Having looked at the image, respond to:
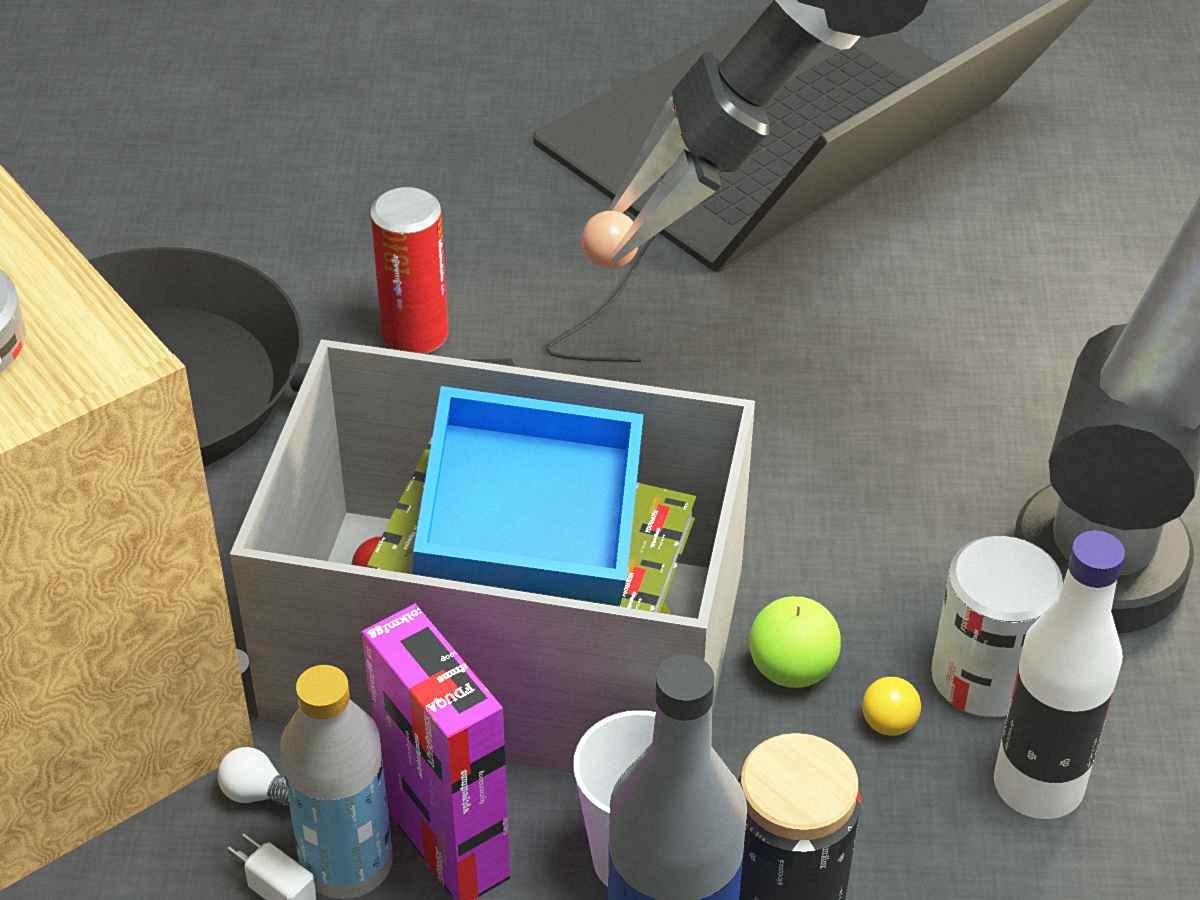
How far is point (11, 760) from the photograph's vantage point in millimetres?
1303

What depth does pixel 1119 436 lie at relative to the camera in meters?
1.400

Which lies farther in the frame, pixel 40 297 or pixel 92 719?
pixel 92 719

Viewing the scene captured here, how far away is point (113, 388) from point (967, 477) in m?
0.703

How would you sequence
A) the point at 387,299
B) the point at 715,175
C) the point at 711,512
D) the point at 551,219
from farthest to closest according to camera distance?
the point at 551,219, the point at 387,299, the point at 711,512, the point at 715,175

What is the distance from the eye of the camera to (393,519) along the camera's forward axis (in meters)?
1.433

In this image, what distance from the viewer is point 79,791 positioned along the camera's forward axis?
4.465ft

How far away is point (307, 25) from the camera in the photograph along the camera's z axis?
203.3cm

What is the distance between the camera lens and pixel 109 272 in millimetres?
1733

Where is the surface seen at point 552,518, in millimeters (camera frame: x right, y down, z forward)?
(-31, 45, 1410)

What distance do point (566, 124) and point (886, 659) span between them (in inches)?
25.01

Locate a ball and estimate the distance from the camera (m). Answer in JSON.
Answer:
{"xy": [606, 238], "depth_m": 1.481}

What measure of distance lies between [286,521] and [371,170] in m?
0.531

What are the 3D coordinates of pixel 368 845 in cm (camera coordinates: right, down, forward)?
(-14.3, 24.5, 133.7)

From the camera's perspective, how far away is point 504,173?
1.880 metres

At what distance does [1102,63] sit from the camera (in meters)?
1.998

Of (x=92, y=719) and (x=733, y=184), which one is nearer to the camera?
(x=92, y=719)

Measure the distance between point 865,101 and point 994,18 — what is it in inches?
7.96

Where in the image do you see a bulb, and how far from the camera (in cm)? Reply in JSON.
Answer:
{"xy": [251, 777], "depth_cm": 139.5}
